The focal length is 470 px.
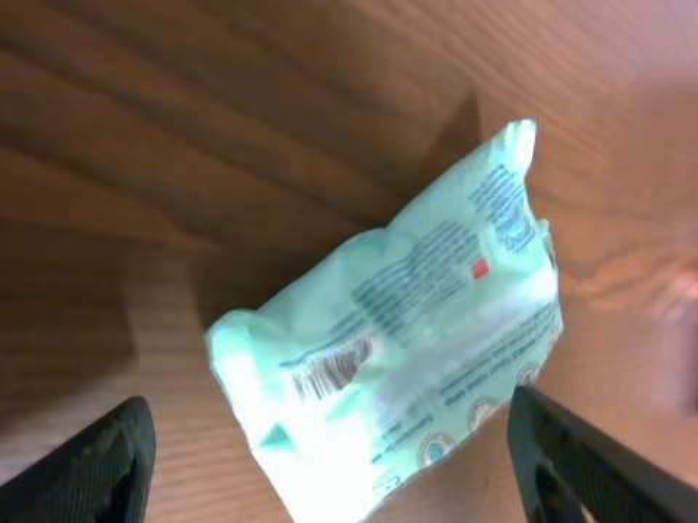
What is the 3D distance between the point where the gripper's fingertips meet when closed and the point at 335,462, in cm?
3.9

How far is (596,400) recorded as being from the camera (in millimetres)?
313

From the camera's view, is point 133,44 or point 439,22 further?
point 439,22

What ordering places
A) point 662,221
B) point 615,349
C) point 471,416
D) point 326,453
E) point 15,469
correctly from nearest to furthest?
1. point 15,469
2. point 326,453
3. point 471,416
4. point 615,349
5. point 662,221

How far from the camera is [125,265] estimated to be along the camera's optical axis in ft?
0.35

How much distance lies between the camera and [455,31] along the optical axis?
17.9cm

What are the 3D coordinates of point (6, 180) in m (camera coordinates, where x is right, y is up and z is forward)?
(-0.068, 0.016, 0.089)

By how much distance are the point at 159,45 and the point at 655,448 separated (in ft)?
1.57

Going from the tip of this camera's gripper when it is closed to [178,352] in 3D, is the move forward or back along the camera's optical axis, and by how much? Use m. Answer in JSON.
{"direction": "forward", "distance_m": 0.023}

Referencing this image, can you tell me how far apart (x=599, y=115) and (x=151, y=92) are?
0.827 ft

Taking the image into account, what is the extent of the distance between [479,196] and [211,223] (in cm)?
8.1

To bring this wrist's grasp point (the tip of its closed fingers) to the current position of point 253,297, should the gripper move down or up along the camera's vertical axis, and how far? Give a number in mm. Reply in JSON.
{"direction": "up", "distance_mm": 24}

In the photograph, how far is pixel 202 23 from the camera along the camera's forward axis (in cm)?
11.3

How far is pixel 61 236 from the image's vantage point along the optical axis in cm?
9.7

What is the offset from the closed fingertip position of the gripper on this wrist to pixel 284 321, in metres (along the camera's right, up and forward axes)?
(-0.011, 0.019, 0.027)

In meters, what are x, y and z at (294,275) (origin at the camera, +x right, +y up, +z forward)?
(-0.016, -0.004, 0.140)

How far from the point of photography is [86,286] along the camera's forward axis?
0.334 ft

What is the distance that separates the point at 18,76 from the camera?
3.50 inches

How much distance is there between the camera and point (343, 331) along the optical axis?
0.13m

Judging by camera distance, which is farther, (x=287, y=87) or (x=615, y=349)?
(x=615, y=349)

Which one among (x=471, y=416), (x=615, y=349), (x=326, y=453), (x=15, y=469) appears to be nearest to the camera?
(x=15, y=469)

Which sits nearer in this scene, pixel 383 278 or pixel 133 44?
pixel 133 44

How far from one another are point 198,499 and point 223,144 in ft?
0.31

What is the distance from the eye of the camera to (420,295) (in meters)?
0.14

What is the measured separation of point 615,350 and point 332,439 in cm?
27.2

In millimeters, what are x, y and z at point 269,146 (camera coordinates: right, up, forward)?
(-22, 32, 130)
